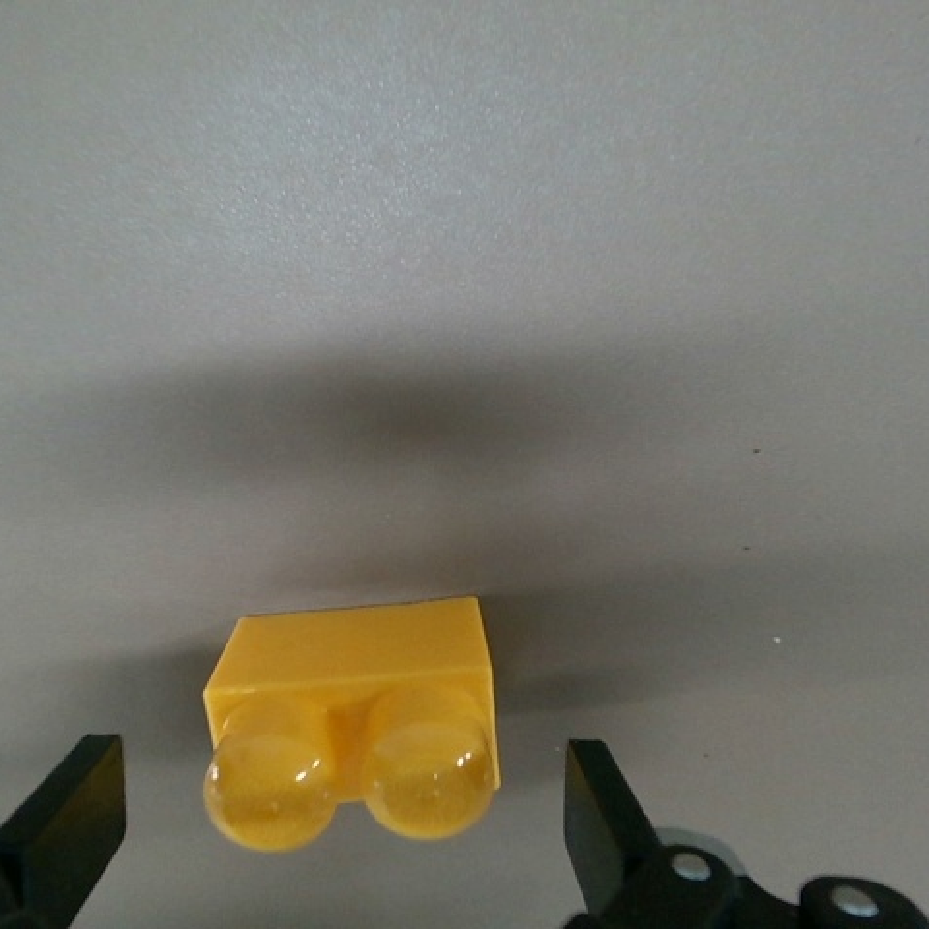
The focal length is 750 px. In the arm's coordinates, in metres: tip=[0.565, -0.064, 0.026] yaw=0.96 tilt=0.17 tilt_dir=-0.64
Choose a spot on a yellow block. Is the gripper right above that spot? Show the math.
Yellow block: at (335, 707)
Going straight down, the gripper lands at: (347, 756)
Gap right in the image ≈ -0.002 m
Gap up in the image ≈ 0.012 m
Image right, in the arm's axes = (cos(yaw), sin(yaw)) = (cos(0.96), sin(0.96)) = (0.574, 0.819)
Image up, in the arm's axes = (-sin(yaw), cos(yaw)) = (-0.819, 0.574)
Move = gap right × image right + gap up × image up = -0.002 × (0.574, 0.819) + 0.012 × (-0.819, 0.574) = (-0.011, 0.005) m
Goal = tip + move = (0.565, -0.064) + (-0.011, 0.005) = (0.554, -0.059) m
Length of the move = √((-0.011)² + 0.005²) = 0.012 m
Lined up (within 0.02 m)? 0.012 < 0.02, so yes
